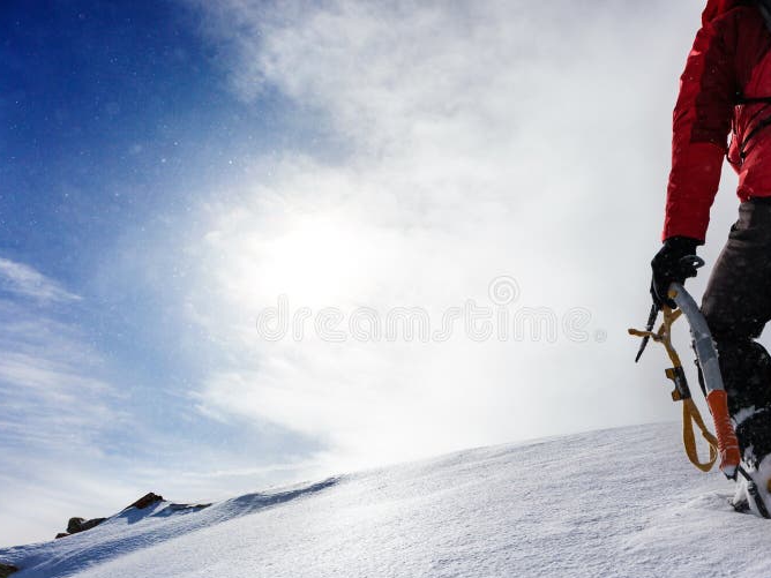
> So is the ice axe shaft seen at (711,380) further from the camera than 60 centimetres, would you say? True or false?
true
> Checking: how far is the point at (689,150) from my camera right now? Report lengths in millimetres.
1621 millimetres
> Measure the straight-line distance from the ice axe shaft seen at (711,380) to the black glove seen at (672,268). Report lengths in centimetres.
33.1 centimetres
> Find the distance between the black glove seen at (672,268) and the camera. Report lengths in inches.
62.1 inches
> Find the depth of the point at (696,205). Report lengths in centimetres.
159.6 centimetres
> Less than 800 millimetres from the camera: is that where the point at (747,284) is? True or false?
false
